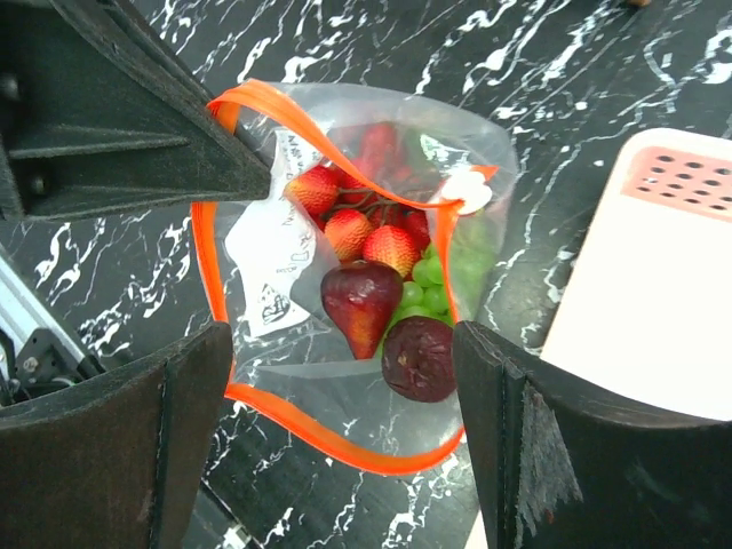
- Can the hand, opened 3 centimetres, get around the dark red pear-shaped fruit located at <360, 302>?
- no
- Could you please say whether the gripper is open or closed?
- The gripper is open, with its fingers spread apart.
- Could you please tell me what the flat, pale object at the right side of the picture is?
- A white cutting board
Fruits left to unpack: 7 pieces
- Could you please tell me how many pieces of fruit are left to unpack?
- There are 7 pieces of fruit left to unpack.
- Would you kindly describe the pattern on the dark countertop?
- It is black with irregular white marble-like veins.
